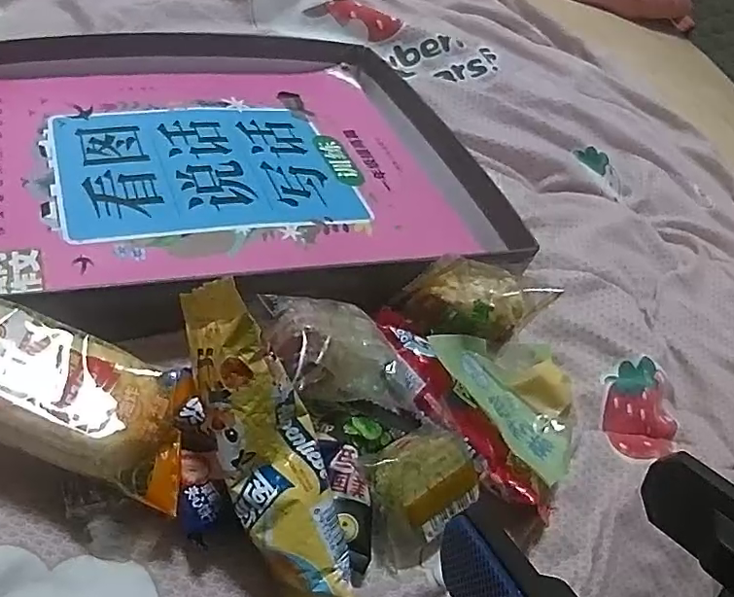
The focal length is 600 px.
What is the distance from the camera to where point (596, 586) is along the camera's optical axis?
22.9 cm

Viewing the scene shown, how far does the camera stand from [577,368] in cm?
31.1

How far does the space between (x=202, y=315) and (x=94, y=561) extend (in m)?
0.091

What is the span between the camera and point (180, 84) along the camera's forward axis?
374 mm

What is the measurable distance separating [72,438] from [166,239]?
13.5cm

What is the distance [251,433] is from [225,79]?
303mm

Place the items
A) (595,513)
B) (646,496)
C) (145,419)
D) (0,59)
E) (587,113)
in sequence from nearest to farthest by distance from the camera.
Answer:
(646,496) → (145,419) → (595,513) → (0,59) → (587,113)

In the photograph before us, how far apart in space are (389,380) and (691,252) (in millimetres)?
357

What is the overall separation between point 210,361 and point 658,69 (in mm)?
1036

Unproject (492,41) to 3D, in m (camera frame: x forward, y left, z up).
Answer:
(0.583, -0.144, 0.264)

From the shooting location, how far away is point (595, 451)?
277 mm

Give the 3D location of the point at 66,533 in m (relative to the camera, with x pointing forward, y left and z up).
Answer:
(0.171, 0.097, -0.079)

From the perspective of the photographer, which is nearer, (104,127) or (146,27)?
(104,127)

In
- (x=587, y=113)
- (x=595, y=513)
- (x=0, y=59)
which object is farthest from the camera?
(x=587, y=113)

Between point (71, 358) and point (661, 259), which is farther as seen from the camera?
point (661, 259)

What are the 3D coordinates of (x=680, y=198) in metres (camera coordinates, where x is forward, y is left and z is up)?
(0.499, -0.296, 0.093)

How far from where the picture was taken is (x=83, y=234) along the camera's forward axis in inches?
10.13

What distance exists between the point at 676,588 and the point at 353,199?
0.276 metres

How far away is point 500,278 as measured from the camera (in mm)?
277

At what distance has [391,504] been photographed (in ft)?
0.682

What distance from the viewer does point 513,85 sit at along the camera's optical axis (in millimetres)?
487

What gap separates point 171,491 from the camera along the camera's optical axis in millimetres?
173

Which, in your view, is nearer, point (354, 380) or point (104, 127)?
point (354, 380)
